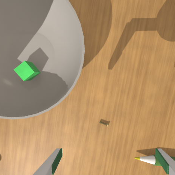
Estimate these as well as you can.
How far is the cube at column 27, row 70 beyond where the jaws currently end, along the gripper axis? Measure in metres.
0.068 metres.
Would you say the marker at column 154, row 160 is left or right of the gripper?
Right.
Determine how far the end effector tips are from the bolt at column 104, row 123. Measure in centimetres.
9.6 centimetres.
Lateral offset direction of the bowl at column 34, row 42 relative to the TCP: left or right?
Left.
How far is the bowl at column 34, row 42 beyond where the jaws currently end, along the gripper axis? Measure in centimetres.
9.3 centimetres.
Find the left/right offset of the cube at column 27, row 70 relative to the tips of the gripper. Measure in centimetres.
Left 12.5 centimetres.
